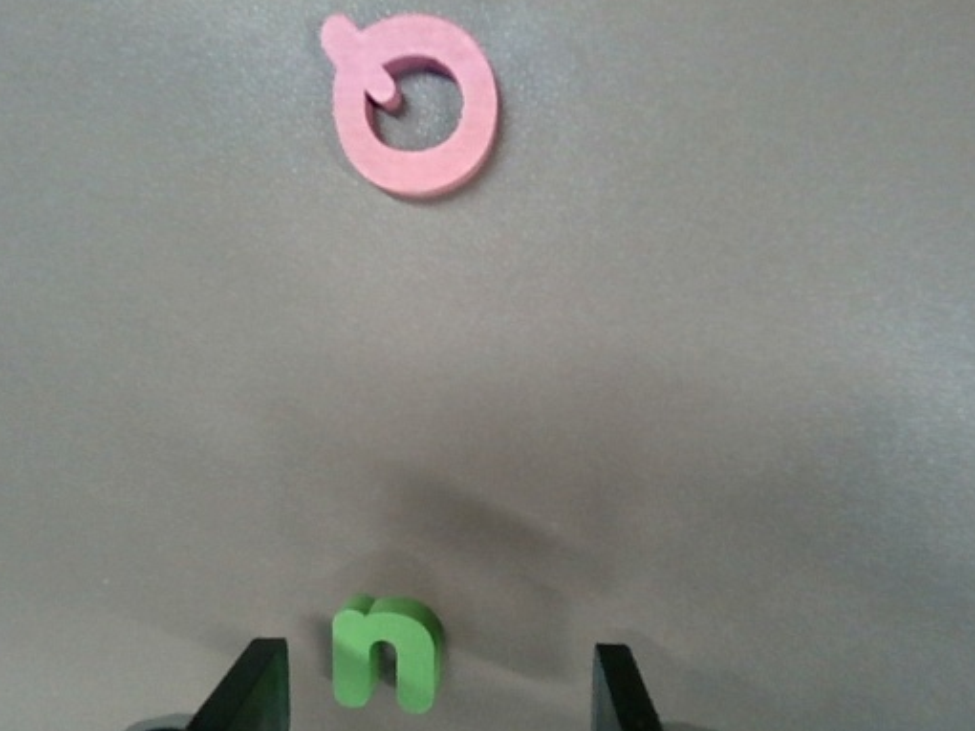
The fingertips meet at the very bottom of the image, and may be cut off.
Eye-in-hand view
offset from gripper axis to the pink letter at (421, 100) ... left 3 mm, up 126 mm
